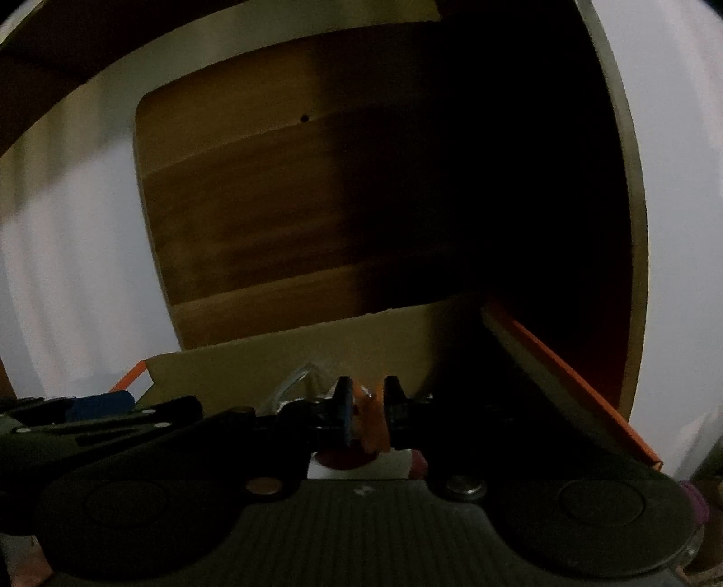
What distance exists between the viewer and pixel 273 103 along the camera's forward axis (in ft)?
0.806

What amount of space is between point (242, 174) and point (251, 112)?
0.189 ft

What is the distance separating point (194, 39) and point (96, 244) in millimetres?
241

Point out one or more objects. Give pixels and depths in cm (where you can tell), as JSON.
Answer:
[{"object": "box", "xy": [280, 361], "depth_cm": 24.0}, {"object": "orange clip", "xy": [368, 420]}]

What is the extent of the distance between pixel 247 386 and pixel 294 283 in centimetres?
9.6

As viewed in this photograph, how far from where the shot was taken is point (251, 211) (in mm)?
270

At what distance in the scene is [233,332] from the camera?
29.7 centimetres

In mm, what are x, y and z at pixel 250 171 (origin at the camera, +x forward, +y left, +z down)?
(261, 94, -112)

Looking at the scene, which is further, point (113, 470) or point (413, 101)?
point (413, 101)

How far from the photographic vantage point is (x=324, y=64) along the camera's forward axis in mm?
237

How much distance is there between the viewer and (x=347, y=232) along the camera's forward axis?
27.5 cm

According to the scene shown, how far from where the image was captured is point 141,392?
219mm

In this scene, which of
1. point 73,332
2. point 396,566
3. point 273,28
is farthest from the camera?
point 73,332

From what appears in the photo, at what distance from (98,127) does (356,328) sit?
14.03 inches

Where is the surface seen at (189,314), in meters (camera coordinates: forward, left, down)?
(0.292, 0.164, 0.012)

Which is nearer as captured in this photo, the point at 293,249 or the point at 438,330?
the point at 438,330

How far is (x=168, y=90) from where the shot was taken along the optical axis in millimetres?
238

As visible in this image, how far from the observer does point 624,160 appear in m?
0.095
